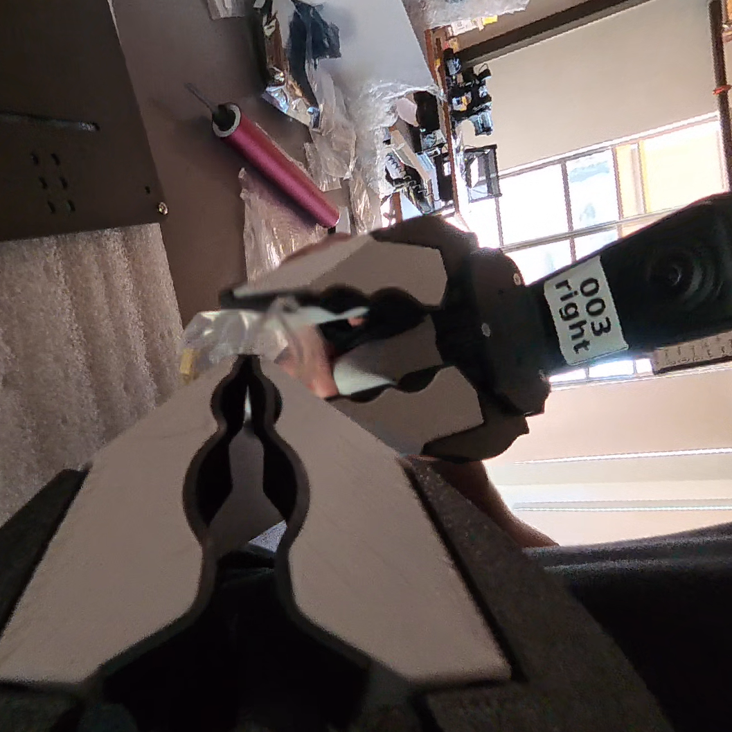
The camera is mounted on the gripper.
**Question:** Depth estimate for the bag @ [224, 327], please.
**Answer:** 0.157 m, roughly.

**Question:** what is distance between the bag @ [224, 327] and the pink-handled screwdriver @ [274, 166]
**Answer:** That's roughly 0.244 m.

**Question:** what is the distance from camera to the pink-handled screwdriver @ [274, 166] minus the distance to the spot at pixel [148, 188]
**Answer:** The pink-handled screwdriver @ [274, 166] sits 0.132 m further back.

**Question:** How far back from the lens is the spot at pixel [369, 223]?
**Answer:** Approximately 0.605 m.

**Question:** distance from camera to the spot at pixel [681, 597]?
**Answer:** Roughly 0.238 m.

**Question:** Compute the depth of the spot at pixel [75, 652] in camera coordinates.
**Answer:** Looks like 0.058 m.

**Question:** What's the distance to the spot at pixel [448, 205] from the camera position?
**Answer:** I'd estimate 4.437 m.

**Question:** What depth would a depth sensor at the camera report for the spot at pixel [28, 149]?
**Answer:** The spot at pixel [28, 149] sits about 0.175 m away.

